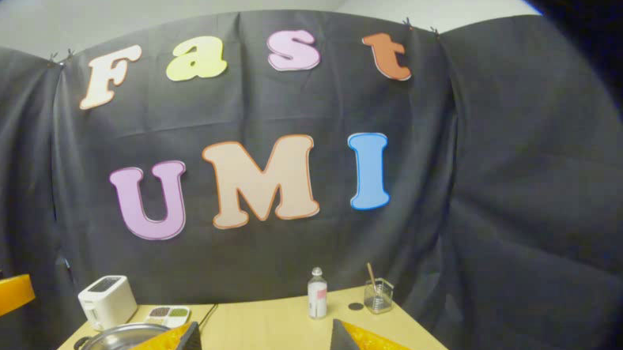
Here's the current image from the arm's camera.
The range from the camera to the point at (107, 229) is 634 mm.
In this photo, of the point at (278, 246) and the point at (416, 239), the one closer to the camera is the point at (278, 246).
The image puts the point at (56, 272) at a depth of 483 mm.
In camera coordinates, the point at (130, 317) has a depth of 530 mm.
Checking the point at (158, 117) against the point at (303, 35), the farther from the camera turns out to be the point at (303, 35).
